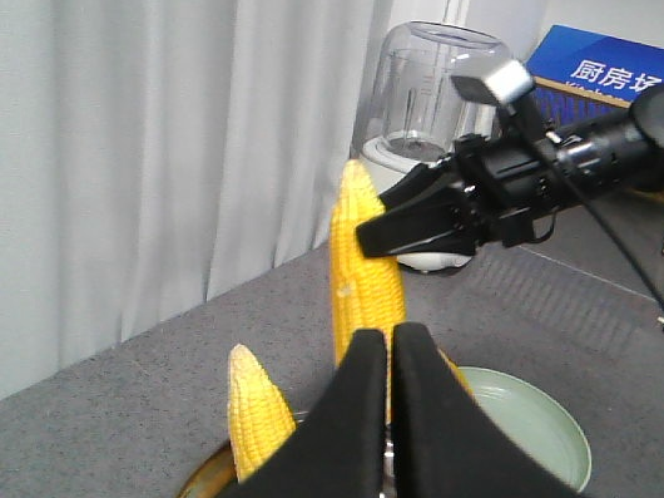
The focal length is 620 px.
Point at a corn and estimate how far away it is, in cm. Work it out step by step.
Location: (259, 414)
Edges: (228, 415), (287, 405)
Apparent size = sqrt((287 - 228)**2 + (415 - 405)**2) = 60 px
True size ~ 4.0 cm
Distance = focal length * true size / apparent size = 620 * 4.0 / 60 = 41.3 cm
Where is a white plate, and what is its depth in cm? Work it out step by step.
Location: (530, 417)
Edges: (482, 369), (590, 476)
Apparent size = sqrt((590 - 482)**2 + (476 - 369)**2) = 152 px
True size ~ 16.4 cm
Distance = focal length * true size / apparent size = 620 * 16.4 / 152 = 66.9 cm
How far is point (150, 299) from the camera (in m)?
0.730
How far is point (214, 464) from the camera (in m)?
0.424
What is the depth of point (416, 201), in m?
0.395
